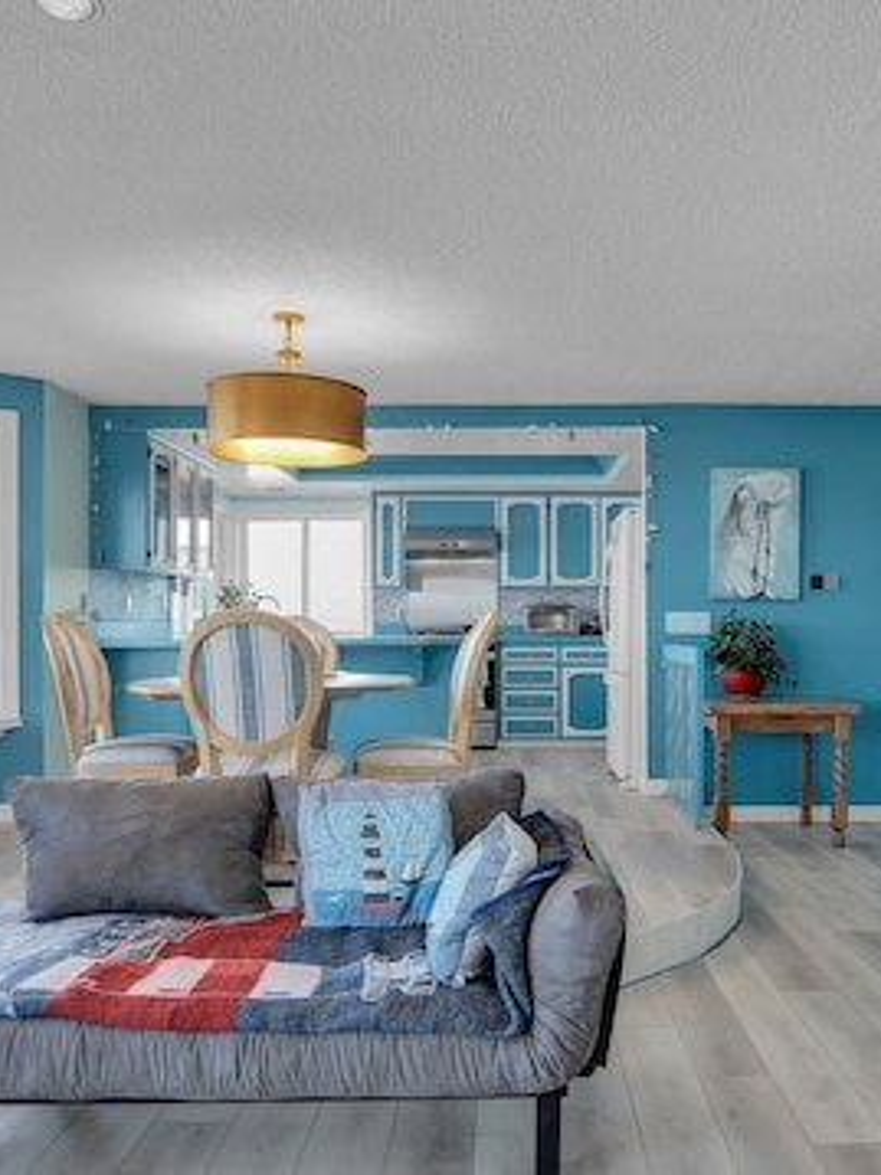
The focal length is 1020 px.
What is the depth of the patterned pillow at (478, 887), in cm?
213.1
